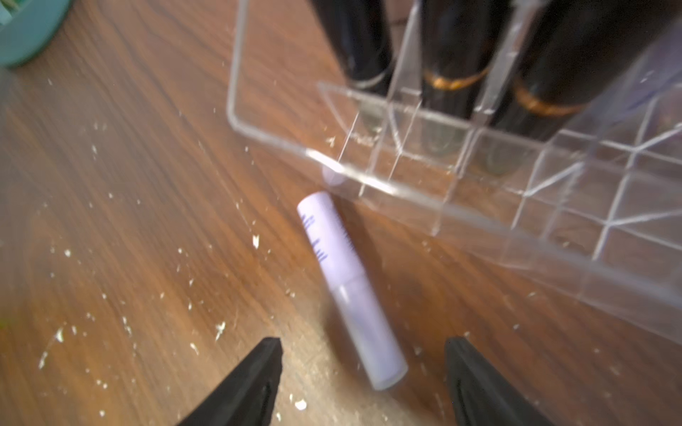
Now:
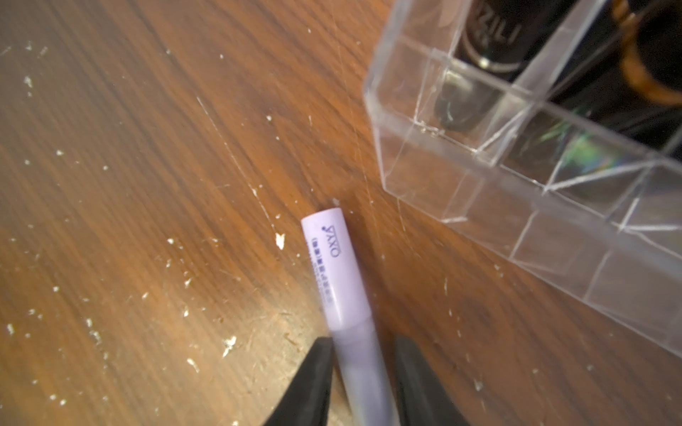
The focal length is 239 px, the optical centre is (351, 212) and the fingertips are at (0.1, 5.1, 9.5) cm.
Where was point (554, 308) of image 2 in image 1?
[478, 274]
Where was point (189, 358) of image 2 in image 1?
[191, 343]
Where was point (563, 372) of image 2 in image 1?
[492, 333]
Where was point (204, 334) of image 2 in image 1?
[202, 322]
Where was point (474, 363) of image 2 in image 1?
[412, 330]
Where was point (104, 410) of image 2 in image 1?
[132, 390]
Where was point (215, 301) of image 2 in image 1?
[210, 295]
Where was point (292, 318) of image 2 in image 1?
[265, 302]
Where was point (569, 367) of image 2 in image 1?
[497, 327]
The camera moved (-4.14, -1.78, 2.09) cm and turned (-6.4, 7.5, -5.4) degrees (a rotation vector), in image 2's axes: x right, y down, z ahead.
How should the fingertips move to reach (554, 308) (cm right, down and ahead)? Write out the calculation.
In image 1: (478, 274)
Lens distortion: small
Corrected for the turn = (478, 274) rotated by (6.4, -7.5, 5.4) degrees = (433, 253)
Disparity in x = 433 - 554 = -121 px
Pixels from centre = 433 - 351 = 82 px
Depth = (focal length · move right - pixels from centre · move ahead) / disparity = (239 · (-4.14) - 82 · 2.09) / (-121) = (-989.46 - 171.38) / (-121) = -1160.84 / (-121) = 9.6 cm
Right of the camera ≈ 8.2 cm
Down from the camera ≈ 3.6 cm
From the fingertips = (right, down, depth) - fingertips = (8.2, 3.6, 9.6) - (0.1, 5.1, 9.5) = (8.1, -1.5, 0.1) cm
Would closing now pinch that exact spot? no
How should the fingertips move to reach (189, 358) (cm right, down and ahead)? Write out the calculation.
In image 1: (191, 343)
Lens distortion: small
Corrected for the turn = (191, 343) rotated by (6.4, -7.5, 5.4) degrees = (140, 304)
Disparity in y = 304 - 358 = -54 px
Pixels from centre = 304 - 212 = 92 px
Depth = (focal length · move down - pixels from centre · move ahead) / disparity = (239 · (-1.78) - 92 · 2.09) / (-54) = (-425.42 - 192.28) / (-54) = -617.7 / (-54) = 11.4 cm
Right of the camera ≈ -7.8 cm
Down from the camera ≈ 6.5 cm
From the fingertips = (right, down, depth) - fingertips = (-7.8, 6.5, 11.4) - (0.1, 5.1, 9.5) = (-7.9, 1.4, 1.9) cm
Would closing now pinch that exact spot? no
